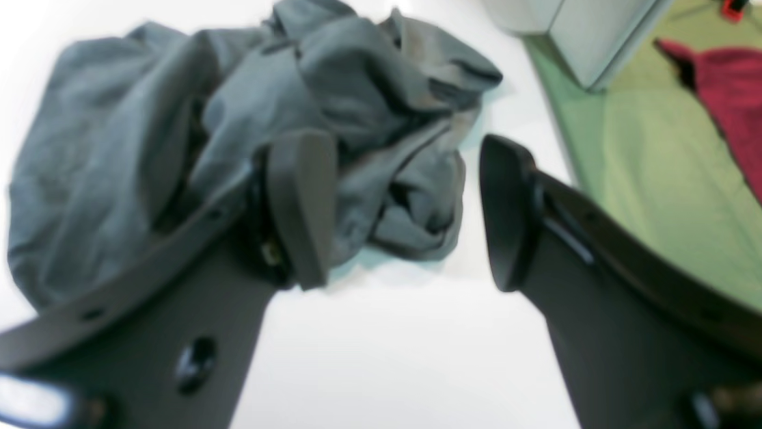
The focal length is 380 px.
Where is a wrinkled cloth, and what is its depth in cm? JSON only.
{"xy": [167, 102], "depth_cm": 23.3}
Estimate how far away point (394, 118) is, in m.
0.263
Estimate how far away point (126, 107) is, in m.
0.234
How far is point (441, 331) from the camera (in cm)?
24.5
